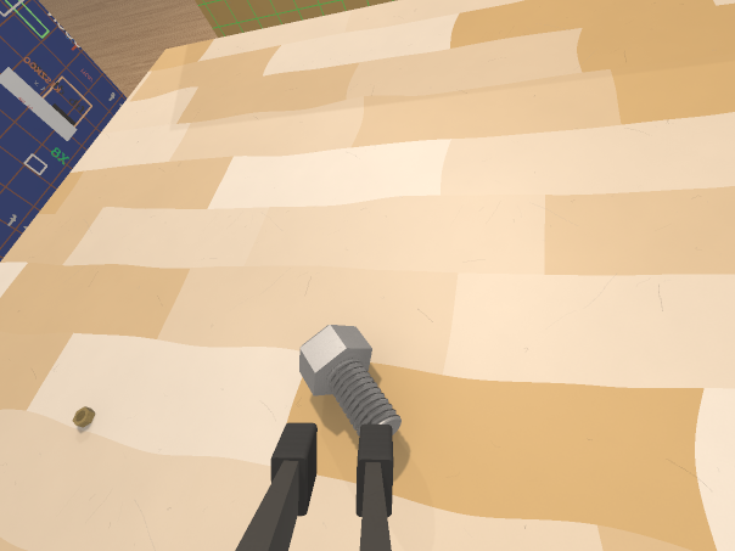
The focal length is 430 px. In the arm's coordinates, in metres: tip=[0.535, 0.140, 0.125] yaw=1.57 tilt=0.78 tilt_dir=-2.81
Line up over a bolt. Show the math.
Bolt: pixel (346, 376)
Going straight down, the gripper lands at: (417, 490)
Gap right in the picture ≈ -0.026 m
Gap up in the picture ≈ 0.045 m
Picture right, in the arm's axes = (cos(yaw), sin(yaw)) = (cos(1.57), sin(1.57)) = (0.001, 1.000)
Picture up, in the arm's axes = (-sin(yaw), cos(yaw)) = (-1.000, 0.001)
Move = gap right · picture right + gap up · picture up = -0.026 · (0.001, 1.000) + 0.045 · (-1.000, 0.001) = (-0.045, -0.026) m
New position = tip + move = (0.535, 0.140) + (-0.045, -0.026) = (0.490, 0.114) m
Distance to move = √((-0.045)² + (-0.026)²) = 0.052 m
Lined up before moving (within 0.02 m)? 0.052 ≥ 0.02, so no
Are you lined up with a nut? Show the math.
Nut: pixel (83, 416)
Going straight down, the gripper lands at: (417, 490)
Gap right in the picture ≈ -0.204 m
Gap up in the picture ≈ 0.044 m
Picture right, in the arm's axes = (cos(yaw), sin(yaw)) = (cos(1.57), sin(1.57)) = (0.001, 1.000)
Picture up, in the arm's axes = (-sin(yaw), cos(yaw)) = (-1.000, 0.001)
Move = gap right · picture right + gap up · picture up = -0.204 · (0.001, 1.000) + 0.044 · (-1.000, 0.001) = (-0.044, -0.204) m
New position = tip + move = (0.535, 0.140) + (-0.044, -0.204) = (0.491, -0.064) m
Distance to move = √((-0.044)² + (-0.204)²) = 0.209 m
Lined up (within 0.02 m)? 0.209 ≥ 0.02, so no
